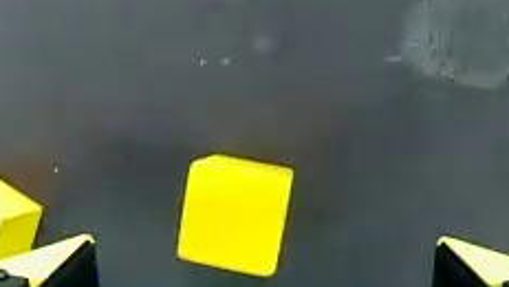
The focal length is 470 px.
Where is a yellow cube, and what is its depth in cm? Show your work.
Location: (234, 197)
Endpoints: (182, 205), (282, 222)
Size in pixels = √((282 - 182)² + (222 - 205)²) = 101 px
Physical size ≈ 3.0 cm
Distance = focal length · physical size / size in pixels = 470 · 3.0 / 101 = 14.0 cm
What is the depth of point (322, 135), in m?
0.158
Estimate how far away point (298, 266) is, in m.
0.154
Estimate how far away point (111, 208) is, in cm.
16.2
